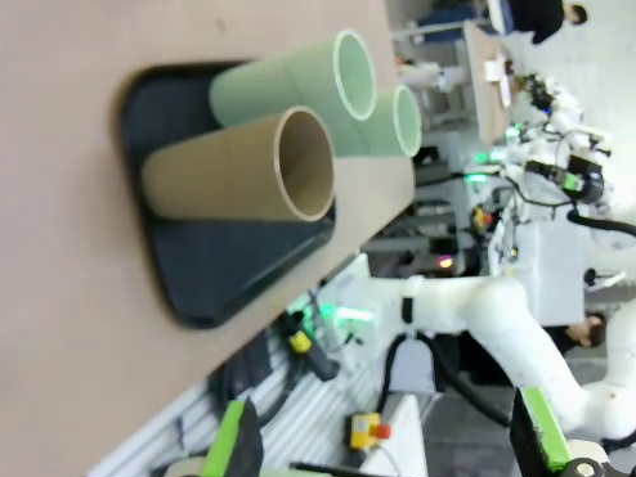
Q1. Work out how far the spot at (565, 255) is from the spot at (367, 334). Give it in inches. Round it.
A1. 69 inches

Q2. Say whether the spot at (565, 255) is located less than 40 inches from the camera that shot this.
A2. No

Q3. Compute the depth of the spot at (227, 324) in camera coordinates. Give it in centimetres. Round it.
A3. 50 centimetres

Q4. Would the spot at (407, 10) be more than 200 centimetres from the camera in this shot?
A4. Yes

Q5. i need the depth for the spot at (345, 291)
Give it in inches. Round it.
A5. 39 inches

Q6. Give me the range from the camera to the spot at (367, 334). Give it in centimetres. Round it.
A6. 97 centimetres

